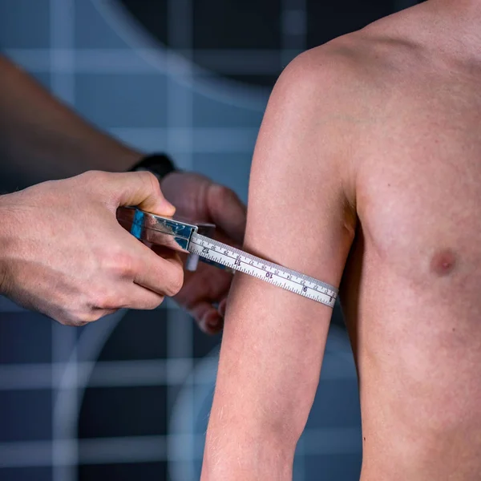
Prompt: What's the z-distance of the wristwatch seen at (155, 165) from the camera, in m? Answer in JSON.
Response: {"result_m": 0.879}

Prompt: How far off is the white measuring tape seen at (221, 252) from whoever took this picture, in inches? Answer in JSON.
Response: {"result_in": 26.9}

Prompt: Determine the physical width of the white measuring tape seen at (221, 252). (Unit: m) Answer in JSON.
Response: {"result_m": 0.015}

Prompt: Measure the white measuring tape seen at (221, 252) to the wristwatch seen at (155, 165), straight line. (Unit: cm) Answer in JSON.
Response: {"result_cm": 21.9}

